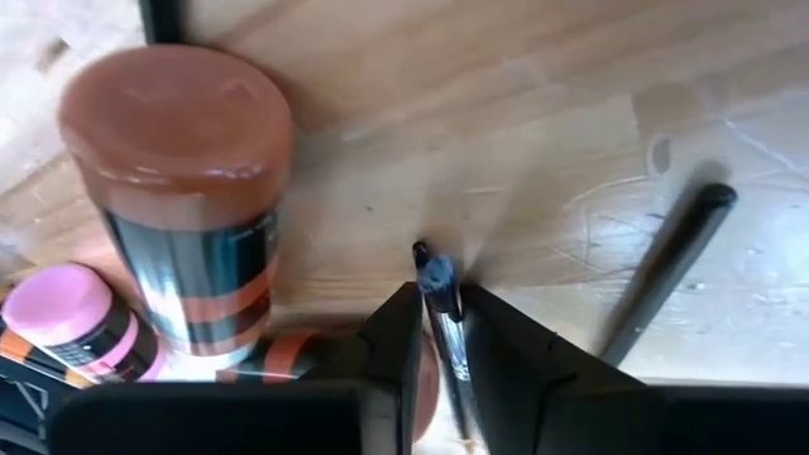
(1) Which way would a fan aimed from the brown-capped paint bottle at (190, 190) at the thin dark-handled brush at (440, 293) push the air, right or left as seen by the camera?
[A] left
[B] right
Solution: [B] right
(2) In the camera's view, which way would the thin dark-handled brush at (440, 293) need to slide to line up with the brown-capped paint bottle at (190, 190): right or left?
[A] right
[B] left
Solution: [B] left
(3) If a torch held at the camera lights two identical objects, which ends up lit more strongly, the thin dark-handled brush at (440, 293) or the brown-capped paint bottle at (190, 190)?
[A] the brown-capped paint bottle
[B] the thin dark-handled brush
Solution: [A] the brown-capped paint bottle
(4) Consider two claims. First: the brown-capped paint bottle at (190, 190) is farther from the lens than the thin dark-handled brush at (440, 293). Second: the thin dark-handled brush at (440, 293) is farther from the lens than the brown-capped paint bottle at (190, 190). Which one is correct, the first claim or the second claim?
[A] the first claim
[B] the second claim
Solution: [B] the second claim
